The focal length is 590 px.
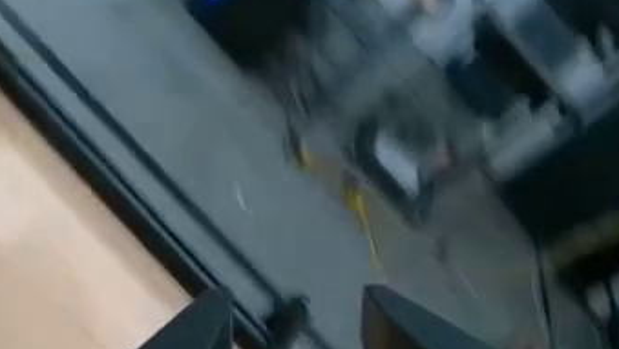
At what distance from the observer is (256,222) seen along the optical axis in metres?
2.250

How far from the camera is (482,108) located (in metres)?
3.118

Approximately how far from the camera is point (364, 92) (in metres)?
3.327

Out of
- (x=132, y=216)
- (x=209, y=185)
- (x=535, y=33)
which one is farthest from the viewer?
(x=535, y=33)

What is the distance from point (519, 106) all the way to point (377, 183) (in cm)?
80.1

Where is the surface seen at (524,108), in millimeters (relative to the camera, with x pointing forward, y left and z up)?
(3108, -1066, 323)

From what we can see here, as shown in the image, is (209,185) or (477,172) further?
(477,172)

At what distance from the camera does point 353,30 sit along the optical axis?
3226mm

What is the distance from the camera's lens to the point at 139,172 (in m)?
0.480

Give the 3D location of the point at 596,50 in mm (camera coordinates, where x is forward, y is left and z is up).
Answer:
(3112, -1401, 605)

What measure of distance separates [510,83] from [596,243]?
1013 millimetres

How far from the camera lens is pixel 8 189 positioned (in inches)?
15.50

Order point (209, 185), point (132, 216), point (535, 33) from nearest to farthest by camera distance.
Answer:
point (132, 216), point (209, 185), point (535, 33)

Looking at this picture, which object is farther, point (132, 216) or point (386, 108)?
point (386, 108)

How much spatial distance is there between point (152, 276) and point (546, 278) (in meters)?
3.277

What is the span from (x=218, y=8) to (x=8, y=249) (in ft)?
8.627

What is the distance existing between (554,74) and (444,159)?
0.683 meters

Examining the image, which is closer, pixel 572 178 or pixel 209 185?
pixel 209 185

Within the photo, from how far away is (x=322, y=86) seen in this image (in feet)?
10.818

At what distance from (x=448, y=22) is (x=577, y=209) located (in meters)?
1.208

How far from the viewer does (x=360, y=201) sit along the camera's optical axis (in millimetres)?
2913

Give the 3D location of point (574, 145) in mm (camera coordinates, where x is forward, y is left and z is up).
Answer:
(3182, -1340, 143)

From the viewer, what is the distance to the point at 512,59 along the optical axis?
9.968 ft
